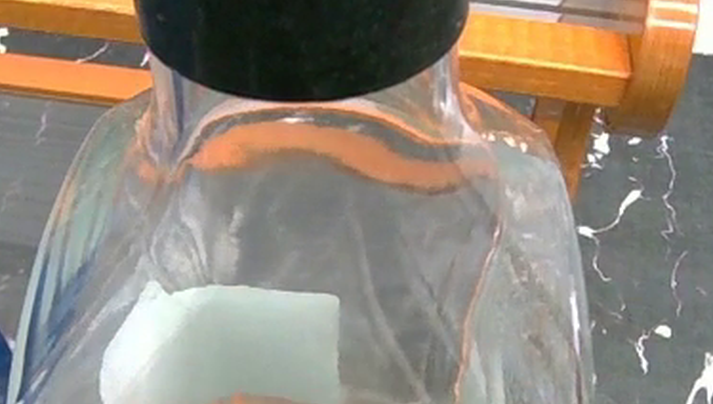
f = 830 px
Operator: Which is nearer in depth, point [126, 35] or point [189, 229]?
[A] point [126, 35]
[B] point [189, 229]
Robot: [B] point [189, 229]
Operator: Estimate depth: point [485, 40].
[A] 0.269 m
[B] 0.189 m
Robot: [B] 0.189 m
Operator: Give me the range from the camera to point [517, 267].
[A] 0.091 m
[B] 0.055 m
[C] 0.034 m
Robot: [A] 0.091 m
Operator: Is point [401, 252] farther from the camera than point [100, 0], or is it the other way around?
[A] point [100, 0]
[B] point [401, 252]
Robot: [A] point [100, 0]
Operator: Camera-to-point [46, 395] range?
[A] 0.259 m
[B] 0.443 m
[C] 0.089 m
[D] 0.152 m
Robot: [C] 0.089 m
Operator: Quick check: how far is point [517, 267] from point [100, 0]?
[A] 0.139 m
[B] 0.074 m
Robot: [A] 0.139 m
